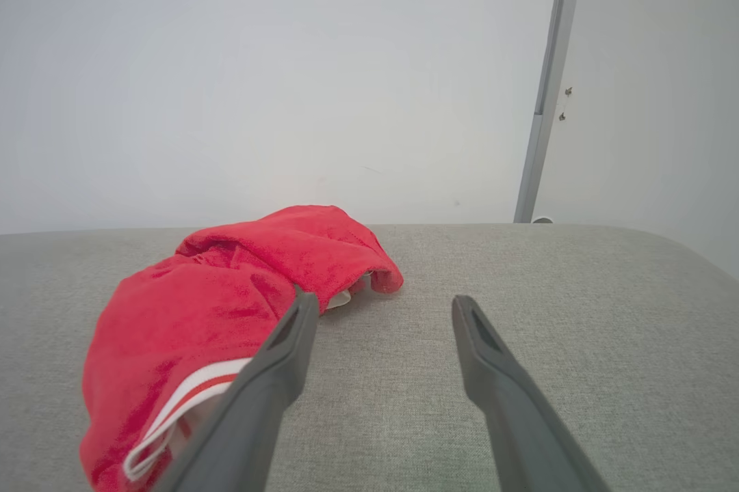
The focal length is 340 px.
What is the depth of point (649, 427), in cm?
18.0
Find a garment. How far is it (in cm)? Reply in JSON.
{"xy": [193, 311], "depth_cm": 17.0}
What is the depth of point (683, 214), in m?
0.602
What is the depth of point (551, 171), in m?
0.555
